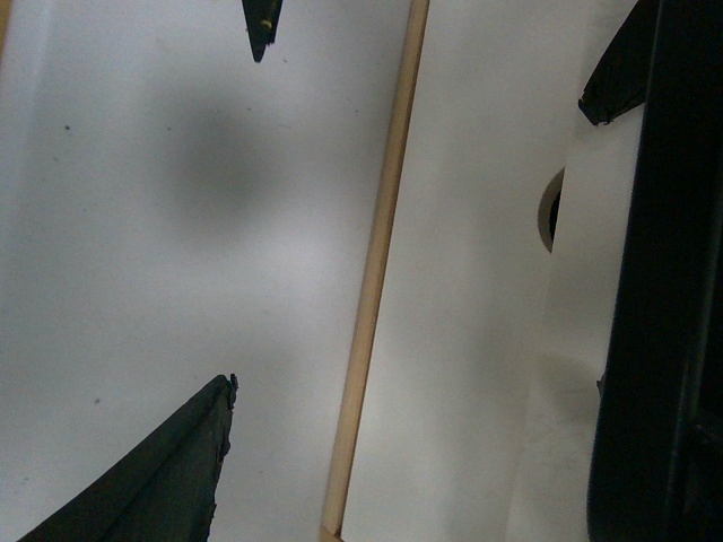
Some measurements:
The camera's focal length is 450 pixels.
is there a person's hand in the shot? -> No, there's no hand in view.
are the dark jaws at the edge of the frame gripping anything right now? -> No, the visible dark tips aren't holding anything.
Calculate the distance from point column 686, row 68 to the point at column 655, row 294. Answer in cm. -> 3.3 cm
Find the distance between point column 532, row 178 and point column 231, row 277. Answer in cm. -> 13.4 cm
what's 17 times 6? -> 17 times 6 is 102.
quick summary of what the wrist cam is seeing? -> A thin wooden rod runs across a pale, lightly specked surface, with dark pointed pieces poking in from the edges and a big black part on the right.
